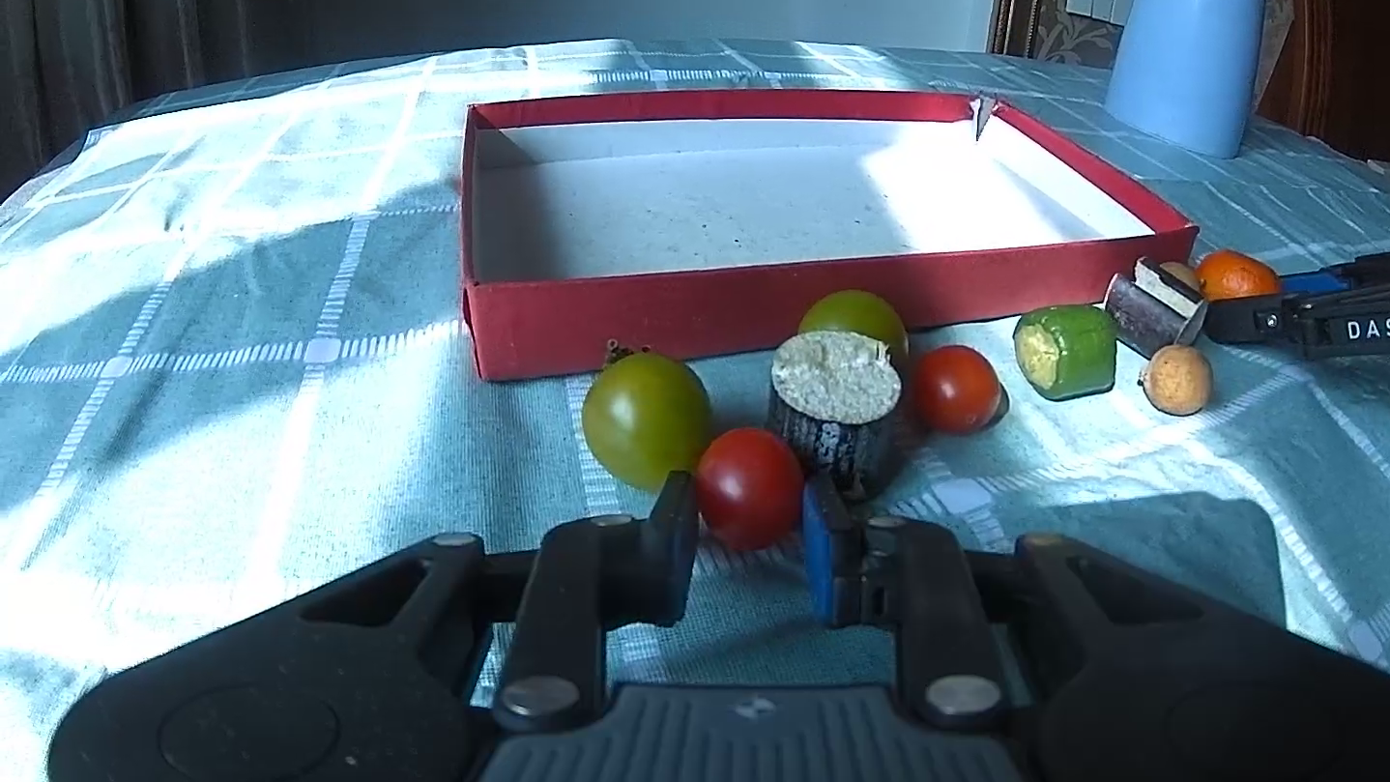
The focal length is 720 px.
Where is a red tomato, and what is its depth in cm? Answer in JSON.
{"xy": [749, 471], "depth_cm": 14.2}
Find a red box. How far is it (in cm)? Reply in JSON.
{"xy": [926, 200], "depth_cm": 36.8}
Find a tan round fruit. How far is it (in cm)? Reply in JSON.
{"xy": [1178, 379], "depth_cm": 22.1}
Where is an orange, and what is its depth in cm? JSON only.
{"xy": [1227, 275], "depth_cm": 27.5}
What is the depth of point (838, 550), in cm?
10.6
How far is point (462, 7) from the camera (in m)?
1.10
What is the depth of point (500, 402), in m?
0.21
